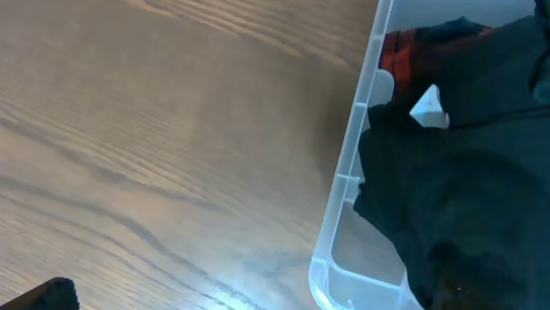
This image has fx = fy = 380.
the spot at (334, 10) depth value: 42.0 centimetres
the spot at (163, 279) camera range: 37.6 centimetres
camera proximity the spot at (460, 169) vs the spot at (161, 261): the spot at (460, 169)
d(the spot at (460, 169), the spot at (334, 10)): 24.9 centimetres
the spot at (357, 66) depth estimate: 40.6 centimetres
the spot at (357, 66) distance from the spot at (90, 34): 31.4 centimetres
